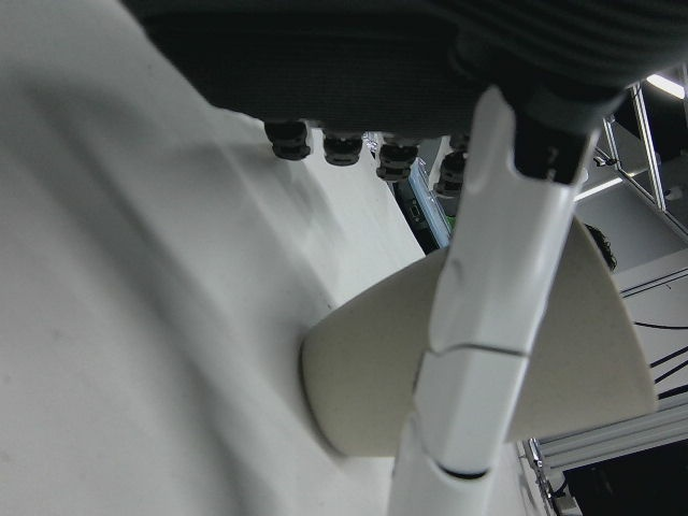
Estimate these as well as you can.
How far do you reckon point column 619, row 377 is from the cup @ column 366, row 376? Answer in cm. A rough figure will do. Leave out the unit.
7
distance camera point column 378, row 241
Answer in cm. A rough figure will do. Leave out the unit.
39
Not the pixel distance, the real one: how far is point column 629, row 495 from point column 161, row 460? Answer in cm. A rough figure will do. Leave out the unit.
141
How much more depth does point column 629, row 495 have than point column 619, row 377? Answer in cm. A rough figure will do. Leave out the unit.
106
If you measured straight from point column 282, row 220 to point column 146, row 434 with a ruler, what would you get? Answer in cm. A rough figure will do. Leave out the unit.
13
